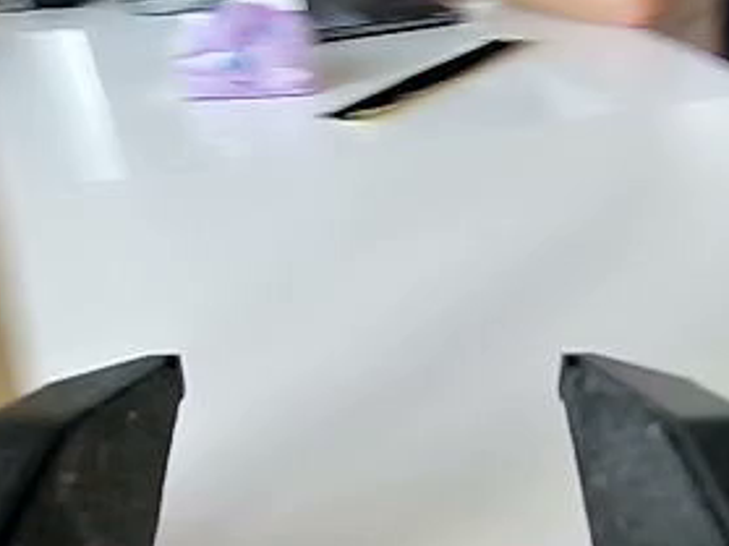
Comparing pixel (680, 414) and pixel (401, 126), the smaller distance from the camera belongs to pixel (680, 414).
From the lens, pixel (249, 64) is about 71 cm away.
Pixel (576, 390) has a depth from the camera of 10 cm.
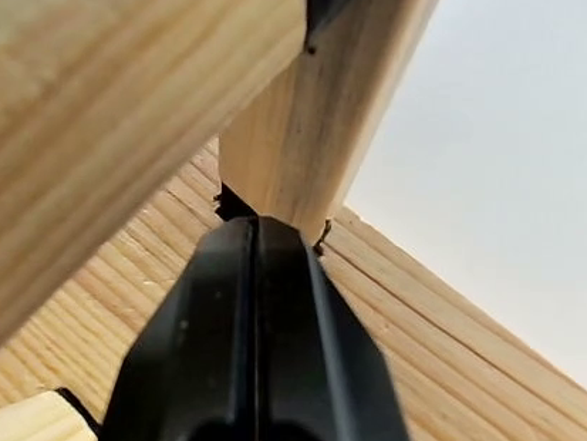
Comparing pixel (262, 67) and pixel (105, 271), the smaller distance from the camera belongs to pixel (262, 67).
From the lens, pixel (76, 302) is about 16 cm away.
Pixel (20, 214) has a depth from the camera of 5 cm.
